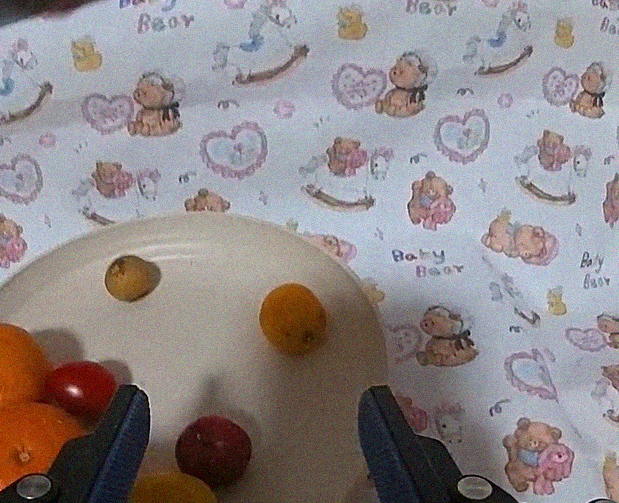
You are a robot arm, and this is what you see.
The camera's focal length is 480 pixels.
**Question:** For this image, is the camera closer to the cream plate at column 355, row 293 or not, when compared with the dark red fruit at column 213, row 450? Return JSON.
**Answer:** {"value": false}

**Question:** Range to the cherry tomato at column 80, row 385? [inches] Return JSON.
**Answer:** {"value_in": 6.3}

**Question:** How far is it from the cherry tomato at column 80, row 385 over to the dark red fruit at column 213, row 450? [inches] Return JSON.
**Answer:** {"value_in": 2.4}

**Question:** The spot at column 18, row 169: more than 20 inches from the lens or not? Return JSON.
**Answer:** {"value": false}

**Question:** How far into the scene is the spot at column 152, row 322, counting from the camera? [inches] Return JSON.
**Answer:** {"value_in": 8.4}

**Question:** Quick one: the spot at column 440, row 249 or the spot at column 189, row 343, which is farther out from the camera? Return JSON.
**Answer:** {"value": "spot at column 440, row 249"}

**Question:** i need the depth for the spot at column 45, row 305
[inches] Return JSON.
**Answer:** {"value_in": 8.4}

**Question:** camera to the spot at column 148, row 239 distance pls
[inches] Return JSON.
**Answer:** {"value_in": 9.5}

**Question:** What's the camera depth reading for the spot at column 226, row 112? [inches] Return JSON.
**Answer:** {"value_in": 9.3}

